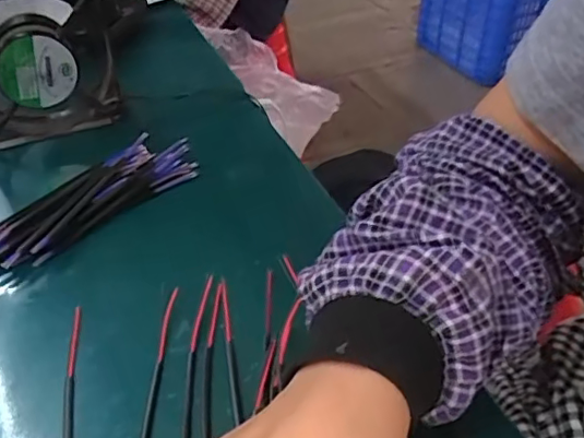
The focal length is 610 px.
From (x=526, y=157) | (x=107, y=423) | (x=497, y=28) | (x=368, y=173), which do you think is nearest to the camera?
(x=107, y=423)

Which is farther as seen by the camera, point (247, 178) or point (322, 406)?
point (247, 178)

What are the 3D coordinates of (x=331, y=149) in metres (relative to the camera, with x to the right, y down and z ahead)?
(0.110, -0.204, 1.812)

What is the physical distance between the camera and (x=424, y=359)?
25.7 cm

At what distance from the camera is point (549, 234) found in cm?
33.0

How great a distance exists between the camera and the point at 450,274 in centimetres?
26.1

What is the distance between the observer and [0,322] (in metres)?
0.34

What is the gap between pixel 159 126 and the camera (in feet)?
1.62

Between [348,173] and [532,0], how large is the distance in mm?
1270

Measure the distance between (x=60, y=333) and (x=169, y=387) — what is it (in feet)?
0.25

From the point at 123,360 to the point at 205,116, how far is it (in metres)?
0.25

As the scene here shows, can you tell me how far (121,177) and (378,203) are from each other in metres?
0.20

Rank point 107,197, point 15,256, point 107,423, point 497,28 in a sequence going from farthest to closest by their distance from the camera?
point 497,28
point 107,197
point 15,256
point 107,423

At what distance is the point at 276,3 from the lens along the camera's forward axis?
1117 mm

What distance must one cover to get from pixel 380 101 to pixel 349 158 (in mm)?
1210

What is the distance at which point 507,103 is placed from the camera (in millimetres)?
344

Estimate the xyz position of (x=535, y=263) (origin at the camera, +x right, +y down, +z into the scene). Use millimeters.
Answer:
(112, 21, 299)

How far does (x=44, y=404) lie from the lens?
0.996 feet

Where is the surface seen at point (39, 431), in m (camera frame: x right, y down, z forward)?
(-0.127, 0.107, 0.294)

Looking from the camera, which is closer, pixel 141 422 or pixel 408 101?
pixel 141 422

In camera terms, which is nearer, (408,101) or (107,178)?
(107,178)

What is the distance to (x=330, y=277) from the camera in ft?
0.90
